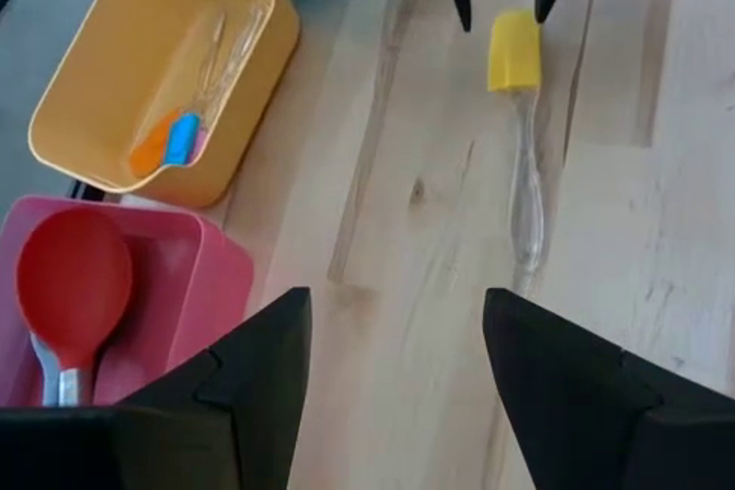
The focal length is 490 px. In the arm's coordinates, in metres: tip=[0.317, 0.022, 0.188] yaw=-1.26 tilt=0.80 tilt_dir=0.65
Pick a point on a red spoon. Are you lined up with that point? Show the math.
Red spoon: pixel (77, 273)
Spot straight below the gripper: (482, 379)
Error right in the picture ≈ -0.253 m
Error up in the picture ≈ 0.071 m
Picture right, in the arm's axes = (cos(yaw), sin(yaw)) = (cos(-1.26), sin(-1.26)) = (0.306, -0.952)
Picture up, in the arm's axes = (-sin(yaw), cos(yaw)) = (0.952, 0.306)
Move = error right × picture right + error up × picture up = -0.253 × (0.306, -0.952) + 0.071 × (0.952, 0.306) = (-0.010, 0.263) m
Goal = tip + move = (0.317, 0.022) + (-0.010, 0.263) = (0.307, 0.285) m
Distance to move = √((-0.010)² + 0.263²) = 0.263 m
Lined up (within 0.02 m)? 0.263 ≥ 0.02, so no
